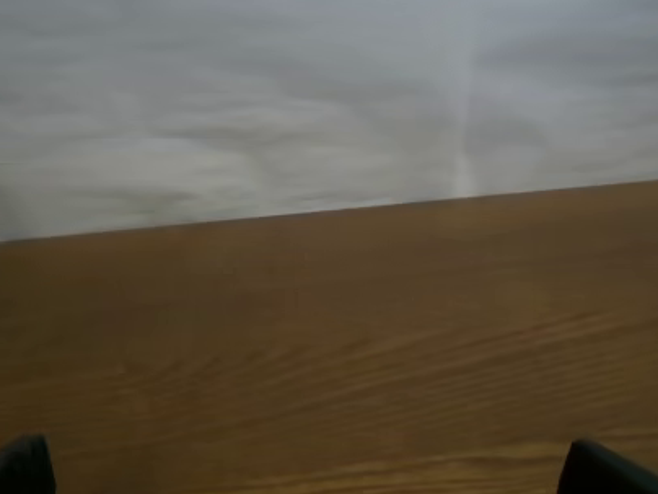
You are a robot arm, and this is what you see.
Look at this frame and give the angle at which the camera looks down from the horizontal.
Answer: Around 27°
